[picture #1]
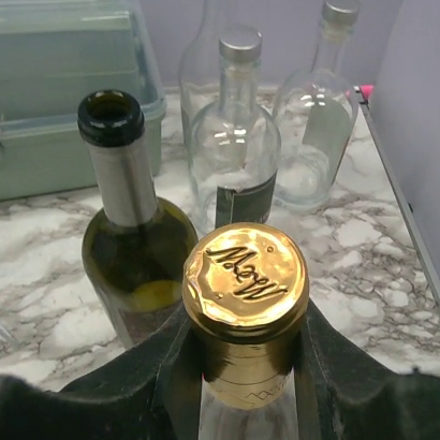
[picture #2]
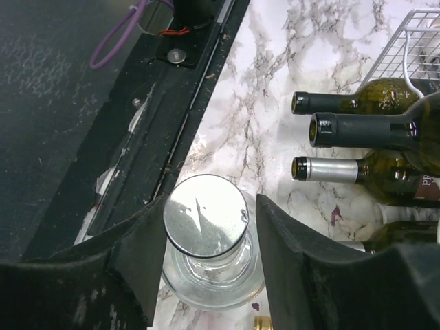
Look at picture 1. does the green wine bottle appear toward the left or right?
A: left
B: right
A

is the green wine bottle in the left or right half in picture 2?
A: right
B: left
A

